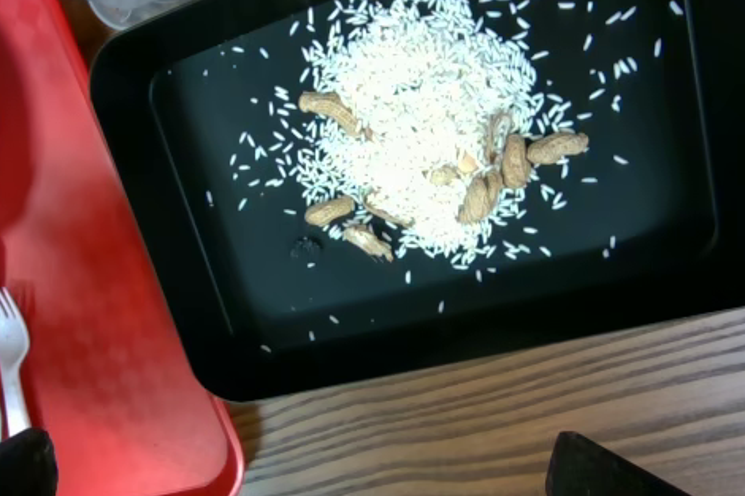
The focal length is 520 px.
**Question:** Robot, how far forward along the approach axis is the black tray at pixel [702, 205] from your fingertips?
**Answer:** 0.151 m

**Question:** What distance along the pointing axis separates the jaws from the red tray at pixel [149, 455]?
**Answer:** 0.178 m

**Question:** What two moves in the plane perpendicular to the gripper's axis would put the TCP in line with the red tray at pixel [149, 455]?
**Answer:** 0.099 m to the left / 0.177 m down

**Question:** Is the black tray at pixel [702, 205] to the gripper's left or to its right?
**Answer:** Right

